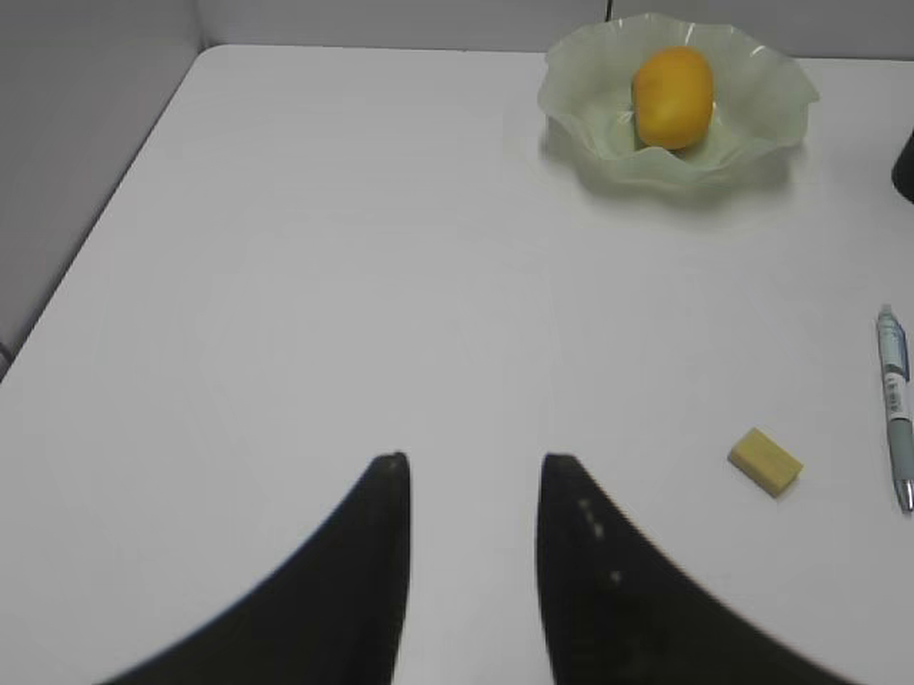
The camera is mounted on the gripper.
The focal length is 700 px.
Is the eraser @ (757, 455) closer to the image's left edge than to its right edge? no
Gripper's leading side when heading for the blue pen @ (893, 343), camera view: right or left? right
